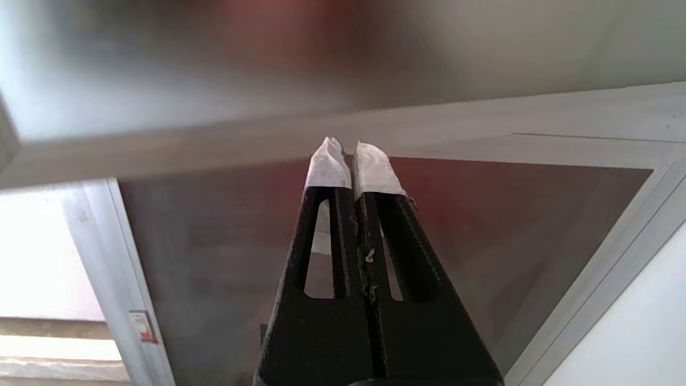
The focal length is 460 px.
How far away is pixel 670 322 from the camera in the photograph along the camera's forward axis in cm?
53.7

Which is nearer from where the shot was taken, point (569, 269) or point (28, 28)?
point (28, 28)

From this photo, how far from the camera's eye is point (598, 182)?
46.4 centimetres

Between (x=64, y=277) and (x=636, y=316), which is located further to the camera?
(x=64, y=277)

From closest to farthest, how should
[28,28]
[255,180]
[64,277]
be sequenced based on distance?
[28,28], [255,180], [64,277]

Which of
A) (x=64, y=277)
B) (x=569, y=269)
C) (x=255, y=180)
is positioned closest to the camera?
(x=255, y=180)

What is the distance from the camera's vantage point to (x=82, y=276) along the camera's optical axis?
33.76 inches

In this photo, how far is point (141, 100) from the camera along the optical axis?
37.4 centimetres

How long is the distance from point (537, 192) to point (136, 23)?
0.40 metres

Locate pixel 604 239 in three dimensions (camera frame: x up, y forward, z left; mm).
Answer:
(-50, 526, -289)

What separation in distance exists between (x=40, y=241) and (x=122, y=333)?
291 millimetres

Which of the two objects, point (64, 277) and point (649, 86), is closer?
point (649, 86)

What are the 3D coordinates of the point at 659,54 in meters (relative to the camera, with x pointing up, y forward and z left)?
(0.111, 0.377, -0.253)

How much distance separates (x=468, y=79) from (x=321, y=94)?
0.12m

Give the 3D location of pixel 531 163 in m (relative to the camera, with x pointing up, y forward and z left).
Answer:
(0.029, 0.442, -0.177)

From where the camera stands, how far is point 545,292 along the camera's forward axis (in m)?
0.59

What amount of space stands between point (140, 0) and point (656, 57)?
406 millimetres

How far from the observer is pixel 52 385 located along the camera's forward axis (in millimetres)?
1049

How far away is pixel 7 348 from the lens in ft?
3.20

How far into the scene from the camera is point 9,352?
38.82 inches

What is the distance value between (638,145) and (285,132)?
0.32 metres

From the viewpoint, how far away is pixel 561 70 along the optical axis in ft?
1.25

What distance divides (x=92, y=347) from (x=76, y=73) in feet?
2.79
